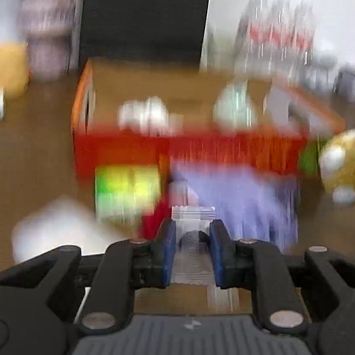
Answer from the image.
How far from the camera would you say the green packet at (126, 191) is? (Unit: inches) Format: JSON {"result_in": 12.0}
Which of the white plastic tub at (53, 234) or the purple cloth pouch at (238, 200) is the shorter distance from the camera? Format: JSON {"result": "white plastic tub"}
Determine whether the surface at (227, 55) is located at a distance greater than 60 inches from the camera. Format: JSON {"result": false}
If I drew a straight line from the white plastic tub at (53, 234) to the green packet at (126, 191), how long would it be? (Unit: inches) Format: JSON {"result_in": 3.9}
Give me the depth of the surface at (216, 82). (Unit: inches) Format: JSON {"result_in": 21.0}
